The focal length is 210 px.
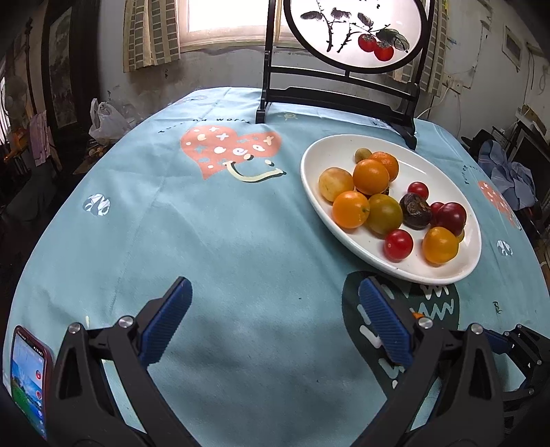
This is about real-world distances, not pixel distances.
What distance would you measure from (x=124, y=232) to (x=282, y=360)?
19.1 centimetres

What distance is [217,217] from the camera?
206 millimetres

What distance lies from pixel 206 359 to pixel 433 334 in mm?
139

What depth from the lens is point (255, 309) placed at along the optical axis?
0.151m

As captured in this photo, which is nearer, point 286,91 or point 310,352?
point 310,352

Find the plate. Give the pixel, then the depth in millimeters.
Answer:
(308, 179), 220 millimeters

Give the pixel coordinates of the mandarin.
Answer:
(418,315)

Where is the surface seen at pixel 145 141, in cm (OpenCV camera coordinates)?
(-21.4, -12.7, 28.7)

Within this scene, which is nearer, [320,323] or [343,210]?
[320,323]

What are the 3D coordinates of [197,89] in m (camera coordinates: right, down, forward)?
(-0.418, -0.692, 0.928)

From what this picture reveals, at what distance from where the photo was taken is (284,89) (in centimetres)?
40.0

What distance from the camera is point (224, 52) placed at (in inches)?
31.08

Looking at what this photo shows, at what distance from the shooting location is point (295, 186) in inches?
9.63

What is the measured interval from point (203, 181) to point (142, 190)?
3.13 inches

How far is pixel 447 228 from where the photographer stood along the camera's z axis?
0.169 metres

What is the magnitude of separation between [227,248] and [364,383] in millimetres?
163

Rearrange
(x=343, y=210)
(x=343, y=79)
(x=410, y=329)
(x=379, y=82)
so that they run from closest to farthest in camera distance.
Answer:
1. (x=410, y=329)
2. (x=343, y=210)
3. (x=343, y=79)
4. (x=379, y=82)

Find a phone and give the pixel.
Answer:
[28, 374]

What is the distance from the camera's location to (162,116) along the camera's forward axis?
1.230 ft

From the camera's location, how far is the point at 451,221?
0.539 ft
